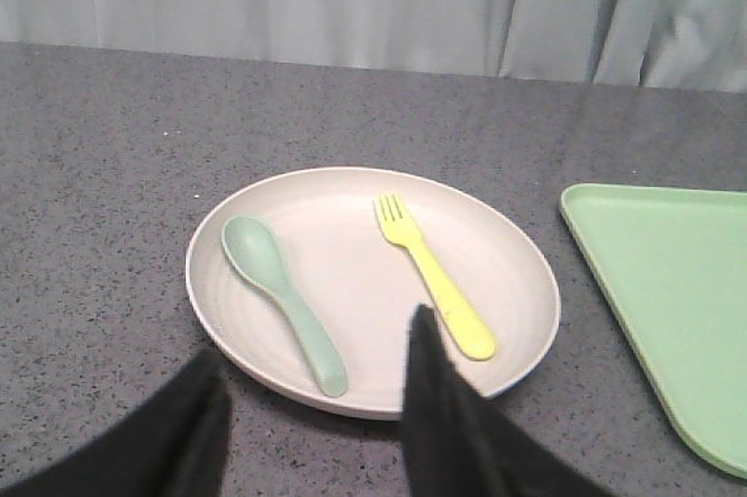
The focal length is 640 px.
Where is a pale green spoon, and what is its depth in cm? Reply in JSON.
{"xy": [251, 247], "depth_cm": 41.1}
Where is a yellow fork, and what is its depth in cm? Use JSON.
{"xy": [472, 336], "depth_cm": 37.5}
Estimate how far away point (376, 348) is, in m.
0.37
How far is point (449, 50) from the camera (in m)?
0.71
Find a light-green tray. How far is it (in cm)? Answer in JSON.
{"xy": [663, 249], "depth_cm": 47.1}
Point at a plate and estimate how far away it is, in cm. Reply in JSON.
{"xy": [359, 281], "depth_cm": 42.0}
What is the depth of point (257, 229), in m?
0.42
